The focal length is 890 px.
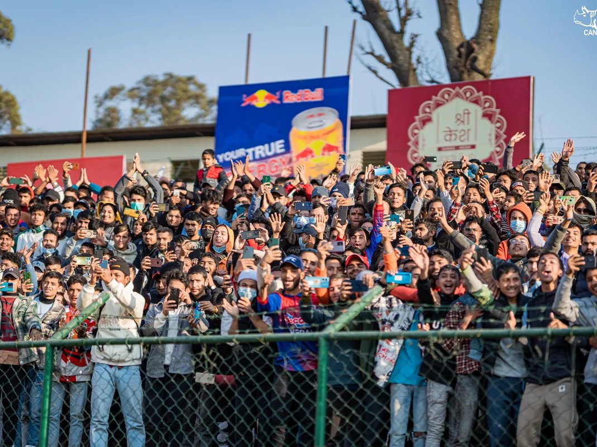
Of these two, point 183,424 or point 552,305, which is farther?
point 183,424

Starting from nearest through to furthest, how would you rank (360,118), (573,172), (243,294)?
1. (243,294)
2. (573,172)
3. (360,118)

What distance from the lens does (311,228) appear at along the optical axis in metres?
9.67

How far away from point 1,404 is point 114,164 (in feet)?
36.7

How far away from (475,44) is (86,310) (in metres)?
17.1

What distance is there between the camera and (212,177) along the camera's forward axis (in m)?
13.8

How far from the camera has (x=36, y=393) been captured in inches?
325

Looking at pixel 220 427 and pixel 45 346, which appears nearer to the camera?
pixel 45 346

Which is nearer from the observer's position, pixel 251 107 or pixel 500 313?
pixel 500 313

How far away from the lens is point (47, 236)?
11.5m

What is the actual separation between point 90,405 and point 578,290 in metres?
4.26

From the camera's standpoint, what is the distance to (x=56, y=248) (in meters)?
11.7

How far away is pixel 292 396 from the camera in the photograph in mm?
6426

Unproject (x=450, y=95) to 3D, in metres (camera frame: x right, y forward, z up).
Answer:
(2.79, 16.37, 2.35)

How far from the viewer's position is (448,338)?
197 inches

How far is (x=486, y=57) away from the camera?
859 inches

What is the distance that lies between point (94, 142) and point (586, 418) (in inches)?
711

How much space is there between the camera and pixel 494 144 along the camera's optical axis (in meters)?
15.9

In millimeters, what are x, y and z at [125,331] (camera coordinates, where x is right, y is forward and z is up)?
(-1476, 7588, -920)

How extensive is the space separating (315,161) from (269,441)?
10.6m

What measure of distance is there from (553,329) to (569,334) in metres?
0.08

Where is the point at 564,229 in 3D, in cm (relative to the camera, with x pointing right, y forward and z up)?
(246, 825, -6)

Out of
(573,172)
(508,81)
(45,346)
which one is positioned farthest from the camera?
(508,81)
